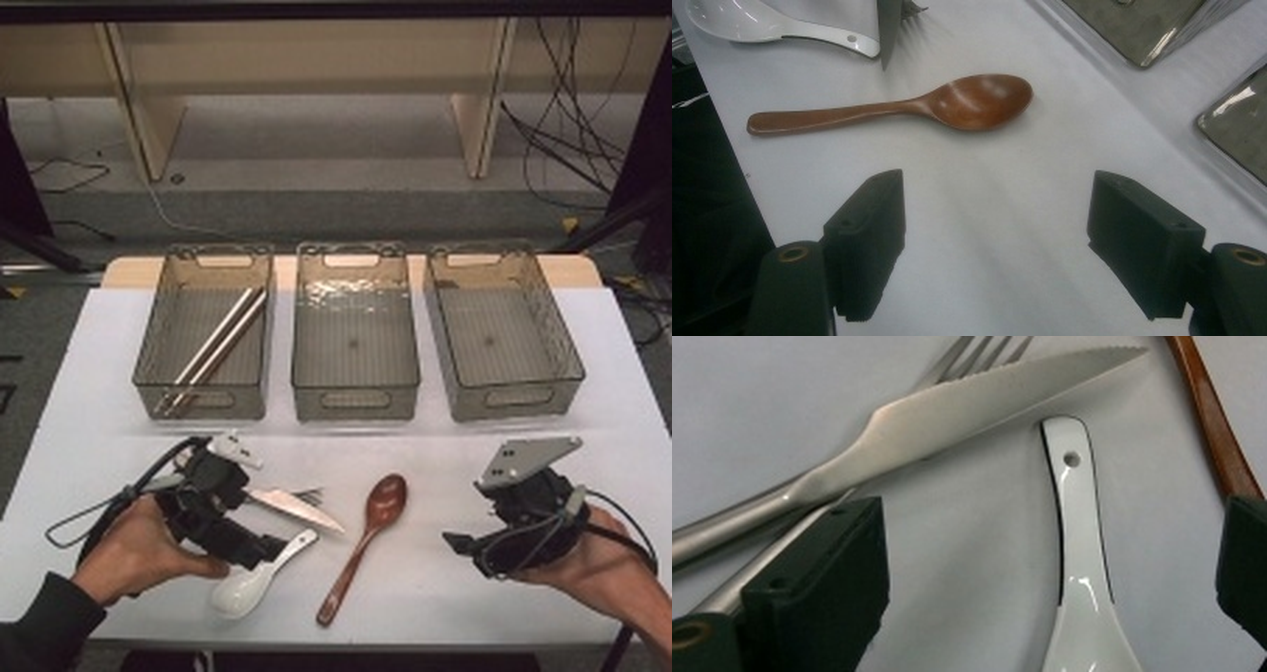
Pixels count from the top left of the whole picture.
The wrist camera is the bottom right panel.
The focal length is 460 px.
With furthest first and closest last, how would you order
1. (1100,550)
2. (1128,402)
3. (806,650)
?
1. (1128,402)
2. (1100,550)
3. (806,650)

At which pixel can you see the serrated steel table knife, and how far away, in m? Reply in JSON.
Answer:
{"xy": [929, 427], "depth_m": 0.152}

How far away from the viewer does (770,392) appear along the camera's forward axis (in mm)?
167

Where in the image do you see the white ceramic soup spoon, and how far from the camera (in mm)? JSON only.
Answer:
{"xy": [1086, 638], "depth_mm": 152}

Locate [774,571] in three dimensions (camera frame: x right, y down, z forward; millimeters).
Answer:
(-30, 10, 74)

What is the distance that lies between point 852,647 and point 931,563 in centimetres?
7.6

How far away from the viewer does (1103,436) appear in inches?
6.75

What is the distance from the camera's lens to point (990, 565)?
0.161 m

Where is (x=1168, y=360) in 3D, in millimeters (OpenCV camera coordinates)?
(81, -59, 178)

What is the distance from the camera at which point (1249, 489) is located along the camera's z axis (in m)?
0.165

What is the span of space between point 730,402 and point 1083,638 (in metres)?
0.145

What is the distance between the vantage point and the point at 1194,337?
7.12 inches

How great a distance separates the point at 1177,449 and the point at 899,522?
10.9cm

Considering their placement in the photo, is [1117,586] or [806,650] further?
[1117,586]

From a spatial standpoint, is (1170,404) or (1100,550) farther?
(1170,404)

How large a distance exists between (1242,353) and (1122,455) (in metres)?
0.073

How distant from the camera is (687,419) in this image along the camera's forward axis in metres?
0.163

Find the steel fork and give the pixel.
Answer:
(935,375)

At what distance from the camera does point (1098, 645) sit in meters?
0.153

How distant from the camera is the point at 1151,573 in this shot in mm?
163
